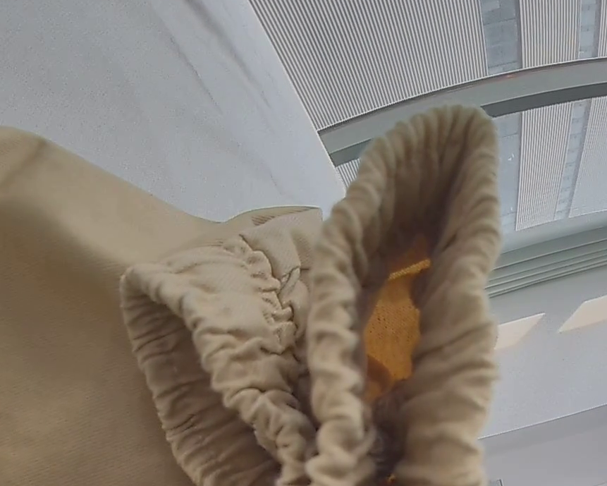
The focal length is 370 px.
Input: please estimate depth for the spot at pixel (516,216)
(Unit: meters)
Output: The spot at pixel (516,216) sits about 1.676 m away.
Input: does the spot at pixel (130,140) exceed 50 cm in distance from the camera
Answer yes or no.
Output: No
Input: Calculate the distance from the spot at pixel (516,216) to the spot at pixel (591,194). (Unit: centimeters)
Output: Around 43.4 cm, point to point.
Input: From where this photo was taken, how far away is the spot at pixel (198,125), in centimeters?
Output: Close to 38.8 cm.
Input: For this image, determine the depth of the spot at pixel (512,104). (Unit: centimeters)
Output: I'd estimate 120.3 cm.
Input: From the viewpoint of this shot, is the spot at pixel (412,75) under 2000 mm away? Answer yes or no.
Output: Yes
